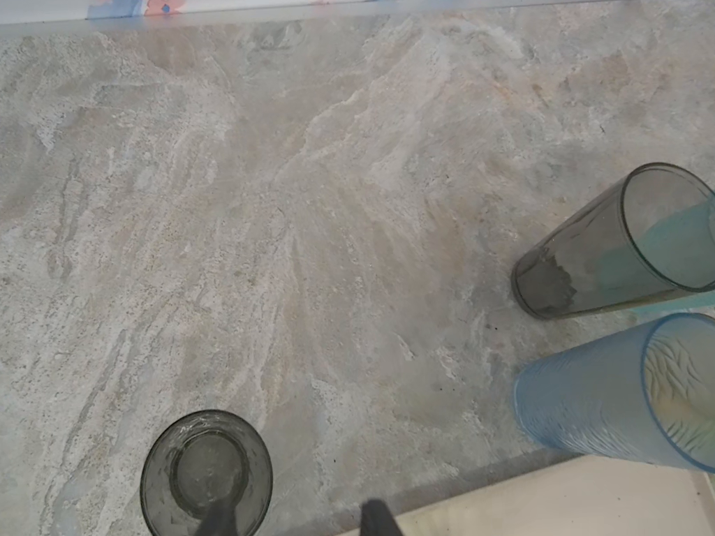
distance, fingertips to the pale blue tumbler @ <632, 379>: 0.254 m
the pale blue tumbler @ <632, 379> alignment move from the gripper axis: right 0.187 m; down 0.093 m
